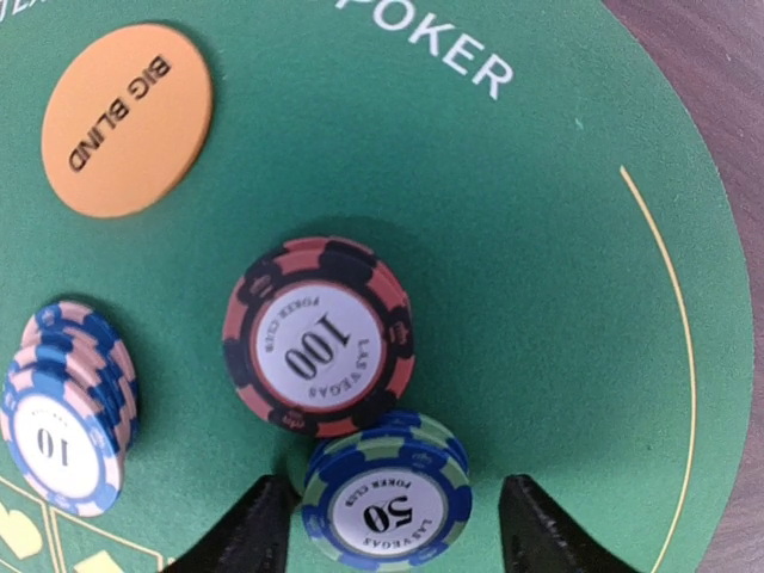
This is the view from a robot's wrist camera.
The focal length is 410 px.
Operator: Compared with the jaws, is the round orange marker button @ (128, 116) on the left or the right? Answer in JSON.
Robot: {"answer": "left"}
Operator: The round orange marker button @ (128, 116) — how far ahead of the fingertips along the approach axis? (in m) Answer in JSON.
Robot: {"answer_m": 0.024}
